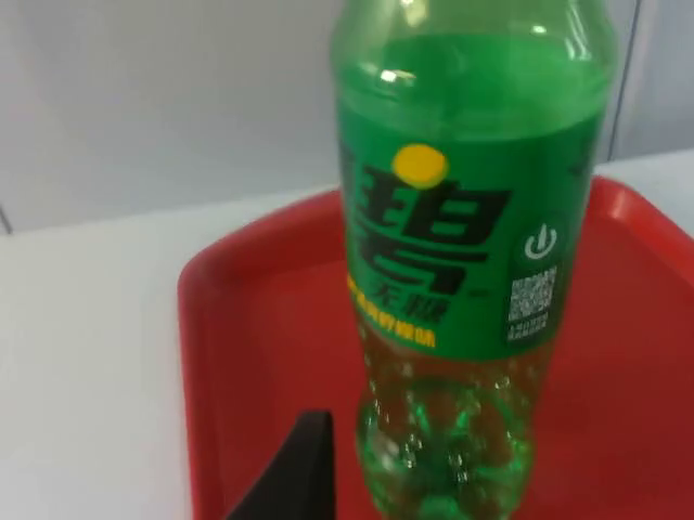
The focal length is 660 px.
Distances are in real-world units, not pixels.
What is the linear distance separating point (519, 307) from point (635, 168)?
0.303 meters

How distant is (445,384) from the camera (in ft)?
0.594

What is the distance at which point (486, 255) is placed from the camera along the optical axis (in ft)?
0.477

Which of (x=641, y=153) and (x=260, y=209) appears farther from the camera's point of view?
(x=641, y=153)

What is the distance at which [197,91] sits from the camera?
0.375 metres

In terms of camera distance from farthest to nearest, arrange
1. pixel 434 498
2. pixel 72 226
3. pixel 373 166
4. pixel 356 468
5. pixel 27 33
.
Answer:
pixel 72 226
pixel 27 33
pixel 356 468
pixel 434 498
pixel 373 166

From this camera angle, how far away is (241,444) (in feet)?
0.858

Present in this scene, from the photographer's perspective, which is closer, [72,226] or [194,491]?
[194,491]

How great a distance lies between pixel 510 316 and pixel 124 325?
0.727 ft

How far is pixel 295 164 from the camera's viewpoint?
1.362 feet

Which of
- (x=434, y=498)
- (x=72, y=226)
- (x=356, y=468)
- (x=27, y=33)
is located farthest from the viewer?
(x=72, y=226)

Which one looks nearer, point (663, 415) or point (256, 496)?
point (256, 496)

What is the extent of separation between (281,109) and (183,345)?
167 mm

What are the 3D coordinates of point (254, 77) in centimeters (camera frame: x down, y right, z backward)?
(-11.0, -5.5, -37.7)

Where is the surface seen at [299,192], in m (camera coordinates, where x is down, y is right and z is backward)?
(-0.050, -0.033, -0.419)

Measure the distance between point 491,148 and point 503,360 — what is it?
0.209 feet

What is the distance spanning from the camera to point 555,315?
16.9cm

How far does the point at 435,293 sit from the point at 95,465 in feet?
0.574

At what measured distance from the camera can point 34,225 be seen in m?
0.396

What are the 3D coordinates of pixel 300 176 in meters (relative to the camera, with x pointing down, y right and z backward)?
(-0.061, -0.032, -0.421)

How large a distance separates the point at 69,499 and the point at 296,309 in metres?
0.127

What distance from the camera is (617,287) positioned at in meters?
0.327

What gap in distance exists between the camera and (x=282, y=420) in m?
0.272
